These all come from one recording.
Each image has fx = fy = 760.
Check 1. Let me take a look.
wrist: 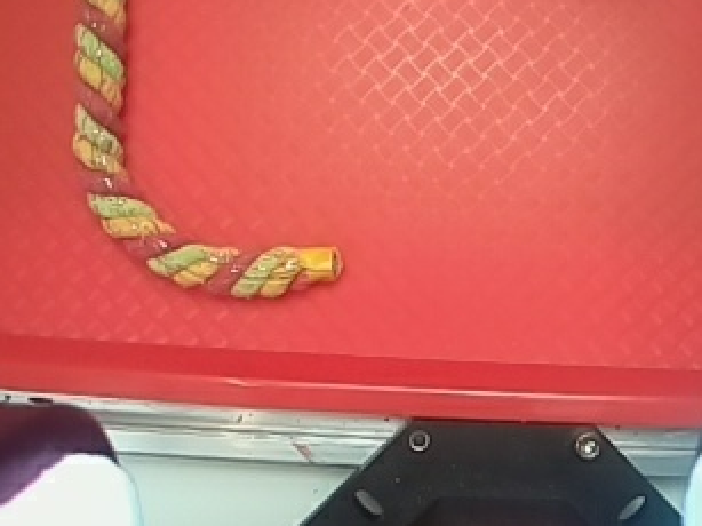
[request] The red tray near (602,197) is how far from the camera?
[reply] 28.6 centimeters.
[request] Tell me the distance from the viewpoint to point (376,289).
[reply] Depth: 29.3 centimeters.
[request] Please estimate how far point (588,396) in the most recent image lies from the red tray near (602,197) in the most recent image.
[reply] About 7.5 centimeters, straight-line.
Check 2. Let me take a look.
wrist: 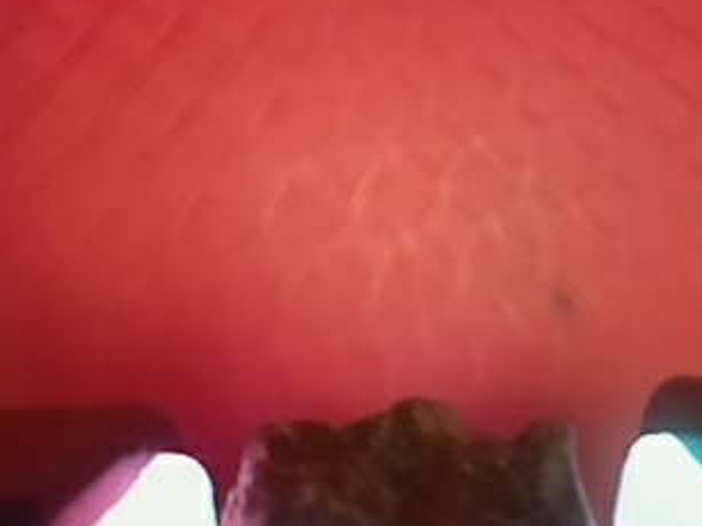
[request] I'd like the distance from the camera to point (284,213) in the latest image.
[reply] I'd say 10.0 centimeters.
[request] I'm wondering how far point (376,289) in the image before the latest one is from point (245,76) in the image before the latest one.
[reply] ~9.8 centimeters
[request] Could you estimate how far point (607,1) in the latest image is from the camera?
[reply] 10.5 centimeters.
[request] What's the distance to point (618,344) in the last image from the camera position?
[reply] It's roughly 10.3 centimeters from the lens.
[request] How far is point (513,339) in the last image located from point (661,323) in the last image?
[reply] My estimate is 2.2 centimeters.
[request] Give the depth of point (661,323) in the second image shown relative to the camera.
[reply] Roughly 10.4 centimeters from the viewpoint.
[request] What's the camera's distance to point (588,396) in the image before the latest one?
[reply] It's roughly 27.6 centimeters from the lens.
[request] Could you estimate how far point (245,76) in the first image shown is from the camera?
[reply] Estimated at 29.6 centimeters.
